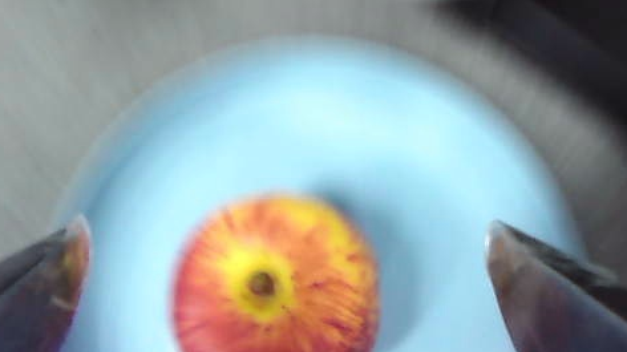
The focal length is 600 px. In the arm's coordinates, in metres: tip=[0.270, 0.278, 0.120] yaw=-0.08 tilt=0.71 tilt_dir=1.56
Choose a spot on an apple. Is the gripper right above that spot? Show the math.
Apple: pixel (274, 299)
Spot straight below the gripper: (297, 260)
Offset right in the picture: about -0.007 m
Offset up in the picture: about -0.011 m
Picture right, in the arm's axes = (cos(yaw), sin(yaw)) = (cos(-0.08), sin(-0.08)) = (0.997, -0.080)
Picture up, in the arm's axes = (-sin(yaw), cos(yaw)) = (0.080, 0.997)
Move = offset right * picture right + offset up * picture up = -0.007 * (0.997, -0.080) + (-0.011) * (0.080, 0.997) = (-0.008, -0.010) m
New position = tip + move = (0.270, 0.278) + (-0.008, -0.010) = (0.262, 0.268) m
Distance to move = sqrt((-0.008)^2 + (-0.010)^2) = 0.013 m
Lined up (within 0.02 m)? 0.013 < 0.02, so yes
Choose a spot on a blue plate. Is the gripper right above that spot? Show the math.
Blue plate: pixel (413, 179)
Spot straight below the gripper: (297, 260)
Offset right in the picture: about 0.046 m
Offset up in the picture: about 0.041 m
Picture right, in the arm's axes = (cos(yaw), sin(yaw)) = (cos(-0.08), sin(-0.08)) = (0.997, -0.080)
Picture up, in the arm's axes = (-sin(yaw), cos(yaw)) = (0.080, 0.997)
Move = offset right * picture right + offset up * picture up = 0.046 * (0.997, -0.080) + 0.041 * (0.080, 0.997) = (0.049, 0.037) m
New position = tip + move = (0.270, 0.278) + (0.049, 0.037) = (0.319, 0.315) m
Distance to move = sqrt(0.049^2 + 0.037^2) = 0.061 m
Lined up (within 0.02 m)? 0.061 >= 0.02, so no
